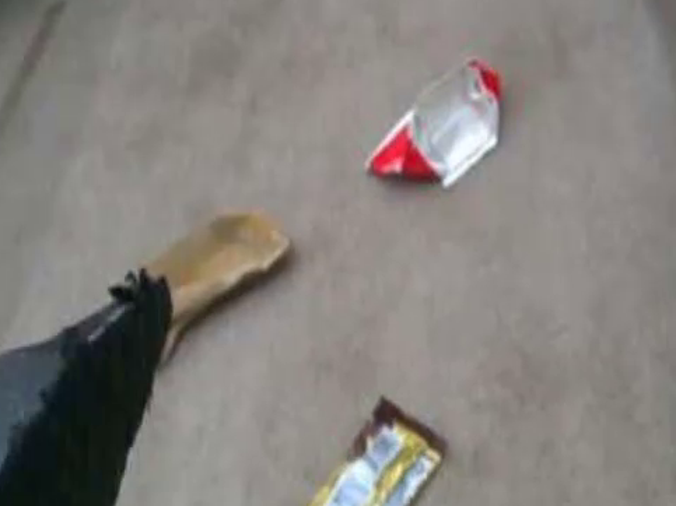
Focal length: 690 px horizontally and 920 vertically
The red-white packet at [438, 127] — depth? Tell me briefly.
Its depth is about 28.3 inches.

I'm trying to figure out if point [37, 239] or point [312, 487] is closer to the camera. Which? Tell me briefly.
Going with point [312, 487].

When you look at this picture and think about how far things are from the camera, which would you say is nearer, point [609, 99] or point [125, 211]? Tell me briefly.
Point [609, 99] is in front.

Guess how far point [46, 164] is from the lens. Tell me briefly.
Around 40.2 inches.

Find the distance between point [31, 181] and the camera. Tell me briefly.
It's 39.8 inches away.

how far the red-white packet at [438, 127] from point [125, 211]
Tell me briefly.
That's roughly 16.3 inches.

